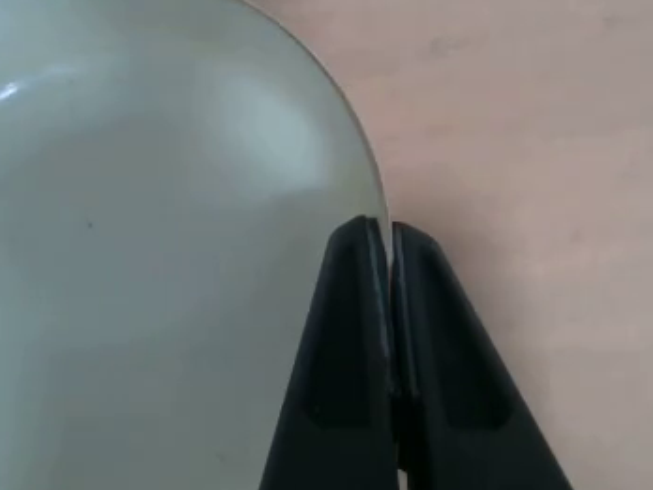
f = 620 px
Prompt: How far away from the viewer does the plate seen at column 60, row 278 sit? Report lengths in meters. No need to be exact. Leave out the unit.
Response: 0.15

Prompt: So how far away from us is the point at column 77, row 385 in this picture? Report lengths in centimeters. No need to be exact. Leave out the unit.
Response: 15

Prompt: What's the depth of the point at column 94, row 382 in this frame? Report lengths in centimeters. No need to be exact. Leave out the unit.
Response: 15

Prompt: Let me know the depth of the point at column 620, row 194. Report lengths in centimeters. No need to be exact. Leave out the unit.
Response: 12

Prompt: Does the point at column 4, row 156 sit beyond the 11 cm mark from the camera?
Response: Yep.

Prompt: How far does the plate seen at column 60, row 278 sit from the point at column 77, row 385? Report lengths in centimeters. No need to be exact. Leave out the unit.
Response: 3

